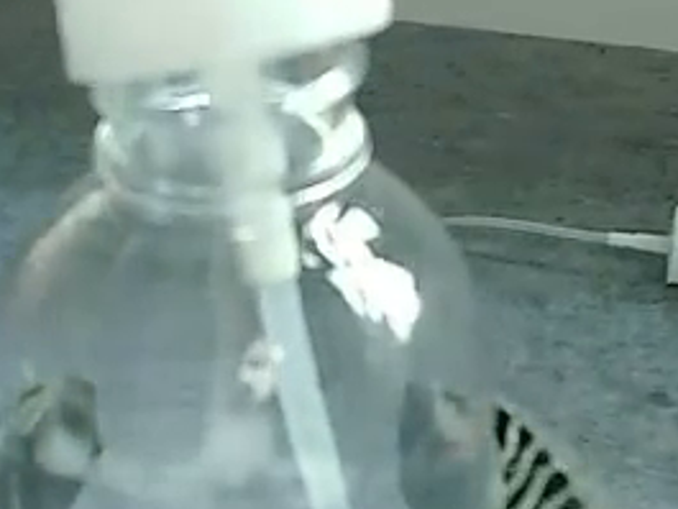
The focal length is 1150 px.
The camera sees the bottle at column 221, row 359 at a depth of 3.4 in.
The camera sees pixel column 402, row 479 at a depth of 3.7 in.
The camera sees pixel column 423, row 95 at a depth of 18.0 in.
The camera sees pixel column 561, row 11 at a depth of 18.7 in.
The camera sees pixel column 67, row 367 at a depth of 3.6 in.
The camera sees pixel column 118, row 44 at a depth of 3.1 in.
